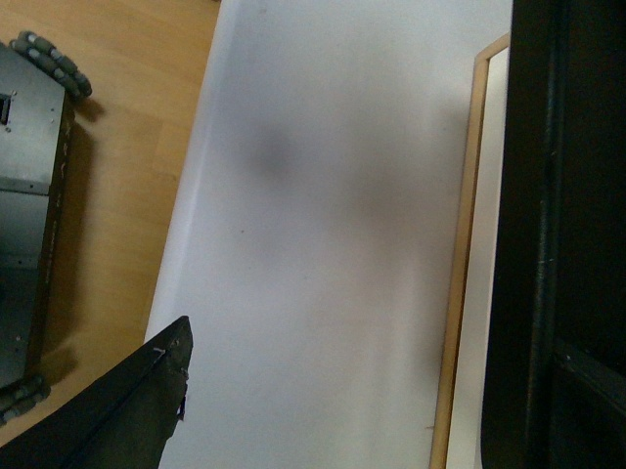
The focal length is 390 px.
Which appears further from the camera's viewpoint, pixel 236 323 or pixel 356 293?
pixel 356 293

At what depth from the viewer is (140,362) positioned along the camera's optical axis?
0.265ft

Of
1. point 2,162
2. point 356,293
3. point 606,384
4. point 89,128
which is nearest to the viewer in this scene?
point 606,384

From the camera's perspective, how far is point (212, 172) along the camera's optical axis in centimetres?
22.2

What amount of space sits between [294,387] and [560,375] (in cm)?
17.1

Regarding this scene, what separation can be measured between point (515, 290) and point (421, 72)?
243 millimetres

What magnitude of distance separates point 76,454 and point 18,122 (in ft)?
3.075

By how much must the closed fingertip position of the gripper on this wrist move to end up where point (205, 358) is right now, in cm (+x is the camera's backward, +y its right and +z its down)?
(-11.0, -6.6, 4.2)

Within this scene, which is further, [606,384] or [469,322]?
[469,322]

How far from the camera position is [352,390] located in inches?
9.56

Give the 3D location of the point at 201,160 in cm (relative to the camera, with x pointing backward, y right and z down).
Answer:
(-22.1, -6.4, -4.5)

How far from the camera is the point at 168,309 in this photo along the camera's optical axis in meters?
0.206

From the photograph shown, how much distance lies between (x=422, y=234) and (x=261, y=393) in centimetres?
15.1

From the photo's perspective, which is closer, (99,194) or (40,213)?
(40,213)

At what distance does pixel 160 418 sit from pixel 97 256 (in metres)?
0.901

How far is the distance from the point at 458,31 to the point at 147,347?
0.332m

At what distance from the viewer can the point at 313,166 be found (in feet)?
0.813

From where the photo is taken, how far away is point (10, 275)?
76.9cm

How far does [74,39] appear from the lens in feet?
2.874

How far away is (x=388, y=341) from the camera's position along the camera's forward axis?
25.6cm

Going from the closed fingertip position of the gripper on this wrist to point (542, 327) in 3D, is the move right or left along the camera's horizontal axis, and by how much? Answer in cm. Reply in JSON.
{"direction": "right", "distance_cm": 4.4}

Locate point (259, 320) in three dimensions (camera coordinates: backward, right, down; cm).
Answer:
(-22.4, -3.1, 4.7)

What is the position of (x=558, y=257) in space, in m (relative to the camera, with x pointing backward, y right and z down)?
(-0.090, 0.057, 0.004)

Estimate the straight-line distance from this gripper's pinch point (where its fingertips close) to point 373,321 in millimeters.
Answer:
159

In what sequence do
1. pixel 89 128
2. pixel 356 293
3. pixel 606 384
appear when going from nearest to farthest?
pixel 606 384 < pixel 356 293 < pixel 89 128

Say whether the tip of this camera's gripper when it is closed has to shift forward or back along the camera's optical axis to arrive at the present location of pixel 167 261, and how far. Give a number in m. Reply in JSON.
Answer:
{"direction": "forward", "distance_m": 0.110}

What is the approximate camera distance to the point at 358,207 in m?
0.258
